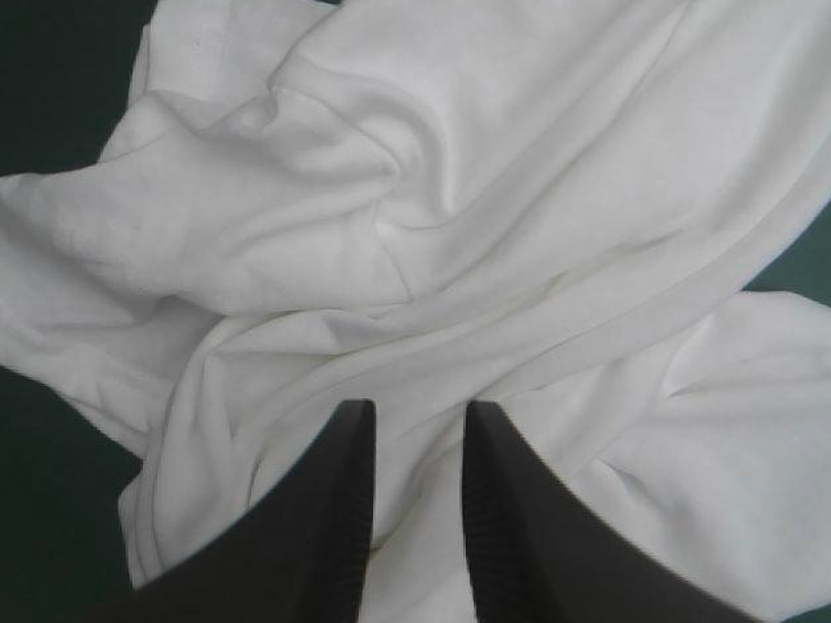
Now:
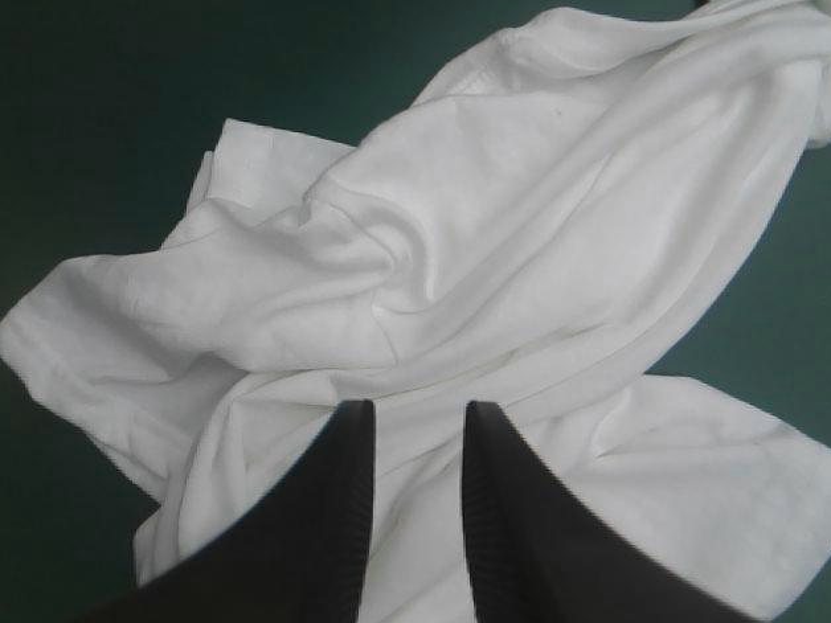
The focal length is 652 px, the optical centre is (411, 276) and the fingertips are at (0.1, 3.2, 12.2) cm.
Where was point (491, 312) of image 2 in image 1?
[530, 228]
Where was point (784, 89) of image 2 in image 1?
out of view
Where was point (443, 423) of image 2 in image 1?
[473, 372]
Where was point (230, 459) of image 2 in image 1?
[211, 426]
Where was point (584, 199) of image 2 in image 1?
[656, 61]
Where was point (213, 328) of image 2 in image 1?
[172, 266]
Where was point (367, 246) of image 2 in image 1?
[360, 147]
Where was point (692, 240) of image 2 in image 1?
[808, 113]
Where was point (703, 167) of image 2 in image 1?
[823, 8]
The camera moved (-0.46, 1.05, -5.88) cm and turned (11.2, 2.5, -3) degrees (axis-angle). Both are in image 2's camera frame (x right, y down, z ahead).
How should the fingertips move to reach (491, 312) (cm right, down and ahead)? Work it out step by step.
Same point in image 1: (530, 228)
Lens distortion: small
With the camera's turn undone = (530, 228) rotated by (-11.2, -2.5, 3) degrees = (500, 361)
Parallax in y = 361 − 312 = 49 px
Pixels from centre = 361 − 276 = 85 px
Depth = (focal length × move down − pixels from centre × move ahead) ÷ parallax = (652 × 1.05 − 85 × (-5.88)) ÷ 49 = (684.6 − (-499.8)) ÷ 49 = 1184.4 ÷ 49 = 24.2 cm
Right of the camera = (x − centre x) × depth ÷ focal length = (491 − 411) × 24.2 ÷ 652 = 3.0 cm
Down from the camera = (y − centre y) × depth ÷ focal length = (312 − 276) × 24.2 ÷ 652 = 1.3 cm
Offset = (right, down, depth) − fingertips = (3.0, 1.3, 24.2) − (0.1, 3.2, 12.2) = (2.9, -1.9, 12.0) cm
Between the fingers? no
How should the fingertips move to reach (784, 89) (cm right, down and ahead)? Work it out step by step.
Same point in image 1: out of view, so can't triangulate
Estimated depth ≈ 25.1 cm
Right of the camera ≈ 14.2 cm
Down from the camera ≈ -7.1 cm
Offset = (right, down, depth) − fingertips = (14.2, -7.1, 25.1) − (0.1, 3.2, 12.2) = (14.1, -10.3, 12.9) cm
Between the fingers? no
